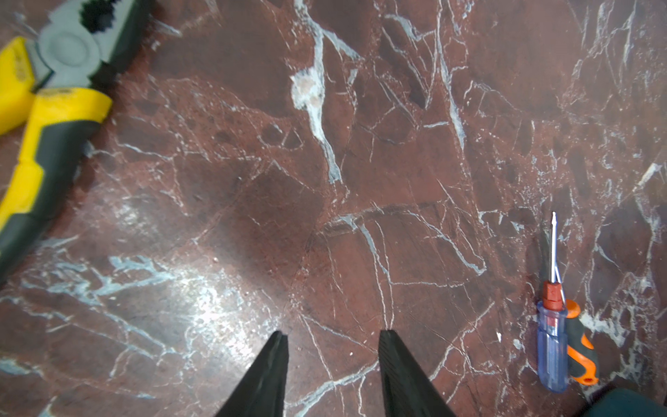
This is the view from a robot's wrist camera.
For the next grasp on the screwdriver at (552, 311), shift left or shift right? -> right
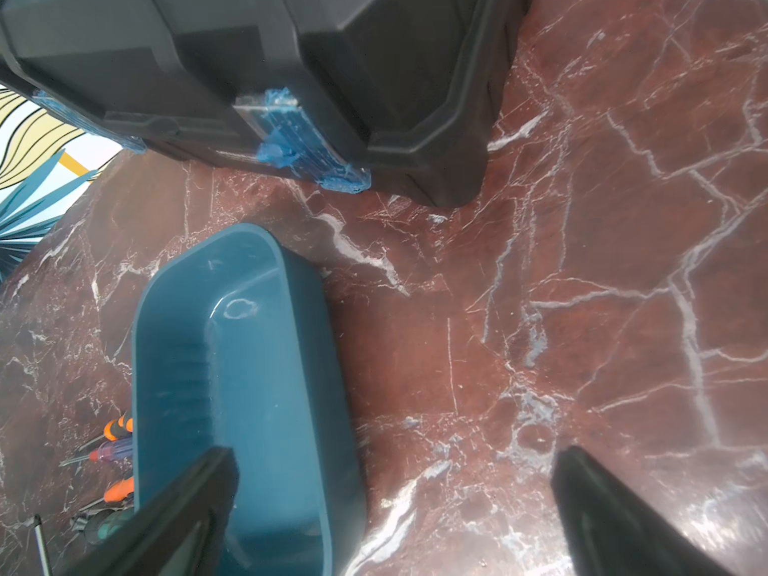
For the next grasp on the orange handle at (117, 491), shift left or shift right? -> left
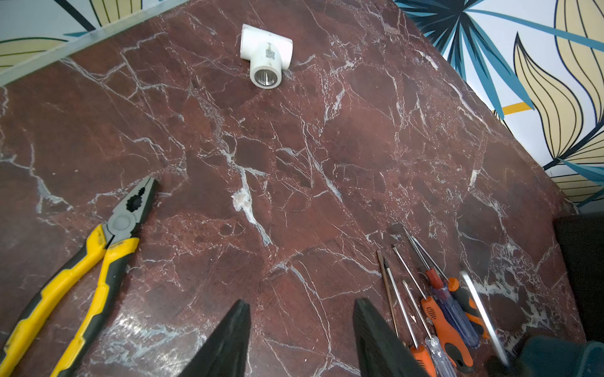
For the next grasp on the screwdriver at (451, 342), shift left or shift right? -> right
